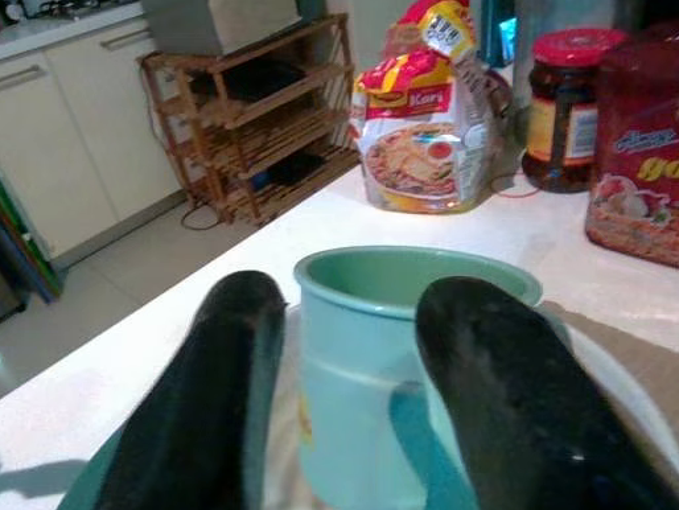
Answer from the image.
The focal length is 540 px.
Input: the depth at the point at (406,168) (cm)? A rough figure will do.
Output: About 40 cm
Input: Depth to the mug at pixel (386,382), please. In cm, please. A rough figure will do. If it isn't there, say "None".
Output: About 15 cm
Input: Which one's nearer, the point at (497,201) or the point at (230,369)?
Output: The point at (230,369)
